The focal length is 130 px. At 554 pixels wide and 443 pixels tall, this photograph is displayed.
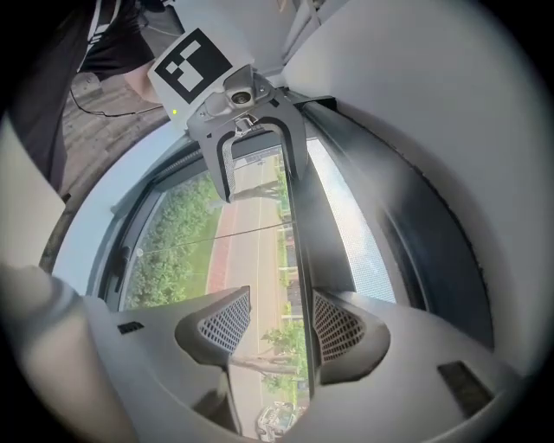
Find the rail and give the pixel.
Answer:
(302,260)

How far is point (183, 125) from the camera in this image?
1448 millimetres

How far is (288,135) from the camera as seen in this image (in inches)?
4.97

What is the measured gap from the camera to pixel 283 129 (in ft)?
0.41

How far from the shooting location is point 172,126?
128.1 centimetres

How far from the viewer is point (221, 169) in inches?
5.60

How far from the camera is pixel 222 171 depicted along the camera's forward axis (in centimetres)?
14.4

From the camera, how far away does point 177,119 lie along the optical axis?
133.1cm
